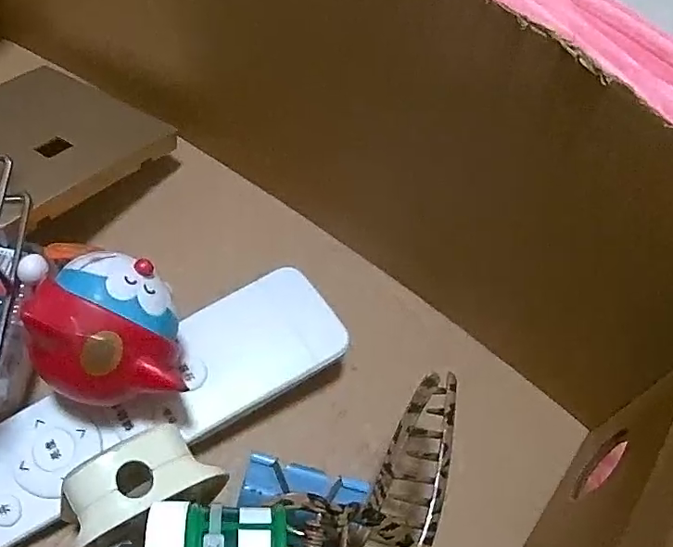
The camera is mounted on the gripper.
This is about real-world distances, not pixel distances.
Next, the distance between point [32, 263] and point [430, 159].
=> approx. 5.0 inches
Next, the distance between point [56, 61] and point [590, 122].
=> approx. 9.6 inches
Next, the distance between point [352, 361] and point [462, 312].
=> approx. 1.8 inches
Let me know the depth of point [32, 263].
=> approx. 7.8 inches
Is point [430, 159] more distant from the camera than 4 inches? (yes/no)
=> yes
Which is farther from the spot the photo was taken from, point [56, 61] or point [462, 312]?
=> point [56, 61]
Please tell me the depth of point [590, 122] as seen from the camera.
=> approx. 6.7 inches
